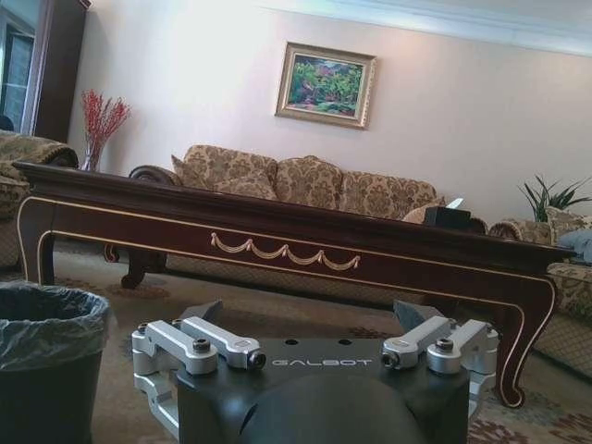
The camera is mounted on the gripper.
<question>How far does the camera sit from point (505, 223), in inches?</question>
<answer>I'd say 79 inches.</answer>
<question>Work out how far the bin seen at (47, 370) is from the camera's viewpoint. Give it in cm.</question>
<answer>Roughly 49 centimeters.</answer>
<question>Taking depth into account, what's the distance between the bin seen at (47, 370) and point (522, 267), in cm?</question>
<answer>It's about 120 centimeters.</answer>
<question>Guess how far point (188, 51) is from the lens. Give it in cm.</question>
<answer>I'd estimate 317 centimeters.</answer>
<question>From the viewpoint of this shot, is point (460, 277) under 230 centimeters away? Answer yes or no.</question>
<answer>Yes</answer>
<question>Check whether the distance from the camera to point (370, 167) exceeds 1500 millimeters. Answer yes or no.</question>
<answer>Yes</answer>
